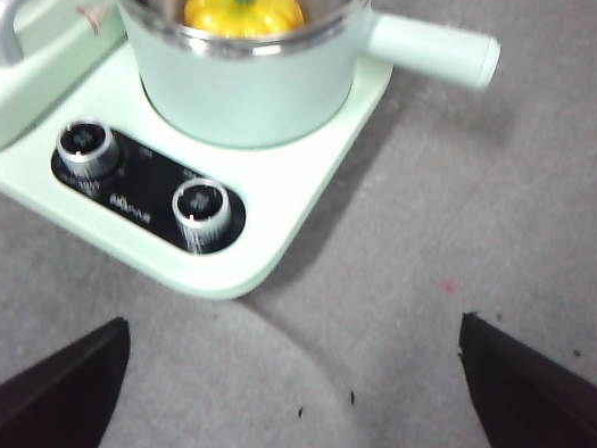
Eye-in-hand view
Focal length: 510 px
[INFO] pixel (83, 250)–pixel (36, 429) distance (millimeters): 293
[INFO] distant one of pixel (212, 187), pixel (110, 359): pixel (212, 187)
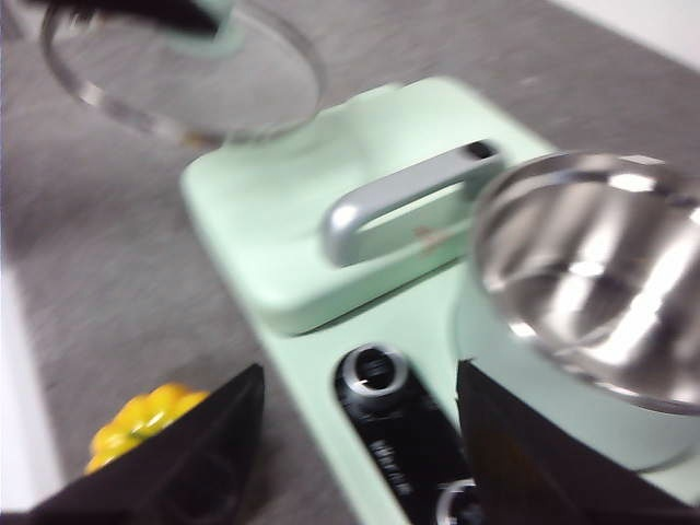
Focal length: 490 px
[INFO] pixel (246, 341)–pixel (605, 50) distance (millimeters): 599
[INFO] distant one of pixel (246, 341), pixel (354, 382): pixel (246, 341)
